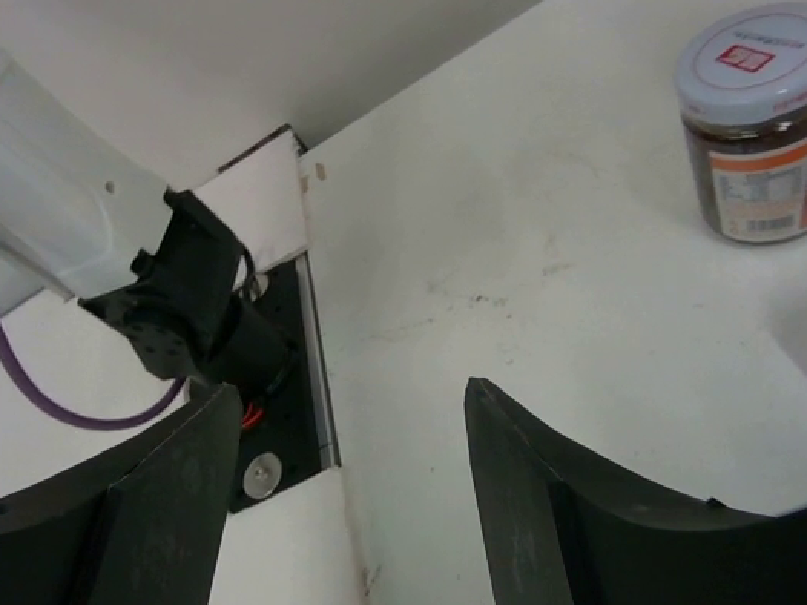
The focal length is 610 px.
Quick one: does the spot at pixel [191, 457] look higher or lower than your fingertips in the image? Lower.
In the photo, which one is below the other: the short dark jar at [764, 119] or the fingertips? The fingertips.
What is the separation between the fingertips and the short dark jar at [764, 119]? 21.0 centimetres.
